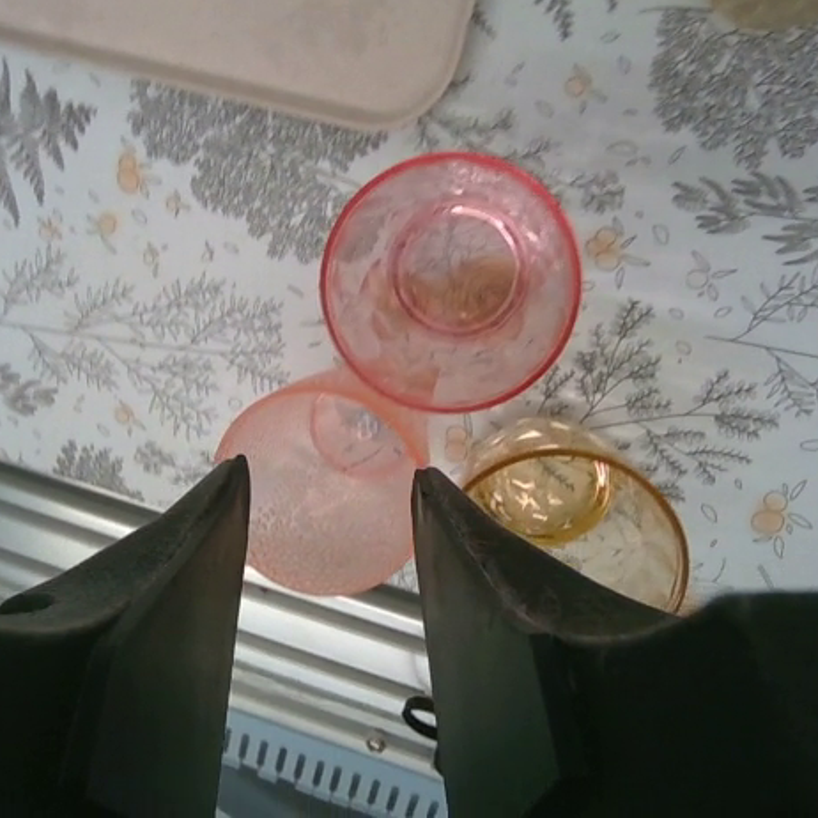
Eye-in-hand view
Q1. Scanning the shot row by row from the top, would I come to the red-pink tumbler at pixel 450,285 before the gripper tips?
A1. Yes.

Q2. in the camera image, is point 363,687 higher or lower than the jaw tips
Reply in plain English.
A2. In the camera image, point 363,687 appears lower than the jaw tips.

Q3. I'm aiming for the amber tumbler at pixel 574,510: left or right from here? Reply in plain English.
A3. In this image, the amber tumbler at pixel 574,510 sits on the gripper's right.

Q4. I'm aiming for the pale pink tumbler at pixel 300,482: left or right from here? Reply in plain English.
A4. In this image, the pale pink tumbler at pixel 300,482 sits on the gripper's left.

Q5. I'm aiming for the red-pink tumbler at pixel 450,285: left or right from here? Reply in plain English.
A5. In this image, the red-pink tumbler at pixel 450,285 sits on the gripper's right.

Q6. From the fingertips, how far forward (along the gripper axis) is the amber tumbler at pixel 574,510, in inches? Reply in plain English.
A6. In the pointing direction, the distance still to close between the jaws and the amber tumbler at pixel 574,510 is 3.3 inches.

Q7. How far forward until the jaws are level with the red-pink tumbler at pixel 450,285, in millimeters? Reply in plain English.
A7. Projected onto the approach axis, the distance from the fingertips to the red-pink tumbler at pixel 450,285 comes to 154 millimeters.

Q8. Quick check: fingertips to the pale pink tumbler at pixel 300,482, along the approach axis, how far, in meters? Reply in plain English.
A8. The pale pink tumbler at pixel 300,482 lies ahead of the gripper tips, along the gripper axis, by 0.050 meters.

